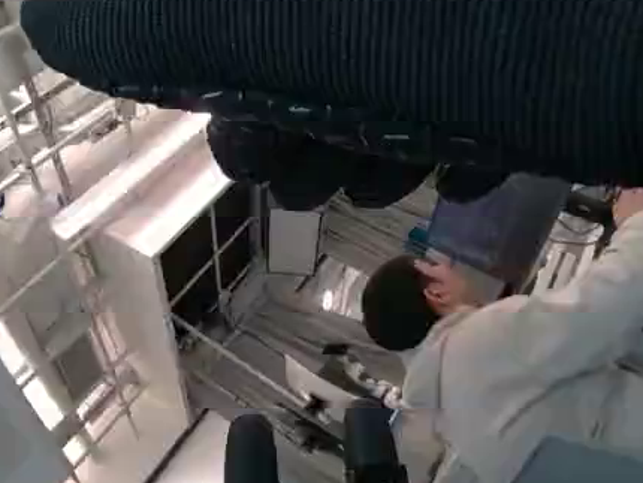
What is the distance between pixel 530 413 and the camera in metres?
0.942

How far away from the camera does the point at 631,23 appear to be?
0.201 feet

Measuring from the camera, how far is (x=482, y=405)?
965 millimetres

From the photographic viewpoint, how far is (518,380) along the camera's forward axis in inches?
37.07

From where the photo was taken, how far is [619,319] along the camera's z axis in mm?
884

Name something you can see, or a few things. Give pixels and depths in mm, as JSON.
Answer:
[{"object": "seated person", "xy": [531, 370], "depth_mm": 925}]

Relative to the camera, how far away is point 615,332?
2.952 ft

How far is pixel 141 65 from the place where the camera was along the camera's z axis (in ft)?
0.275
